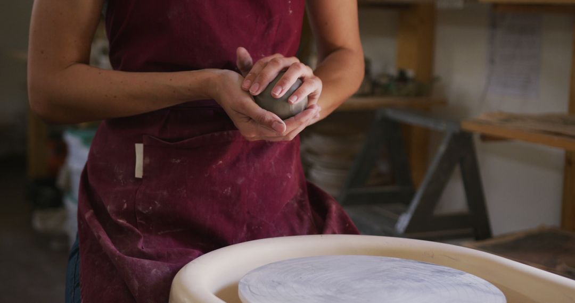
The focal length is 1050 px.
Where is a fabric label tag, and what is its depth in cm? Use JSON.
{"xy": [139, 160], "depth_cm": 151.9}
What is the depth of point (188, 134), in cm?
153.0
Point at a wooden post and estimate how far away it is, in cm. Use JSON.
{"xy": [422, 68], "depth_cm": 318.0}
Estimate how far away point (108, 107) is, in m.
1.507
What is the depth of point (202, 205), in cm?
150.1
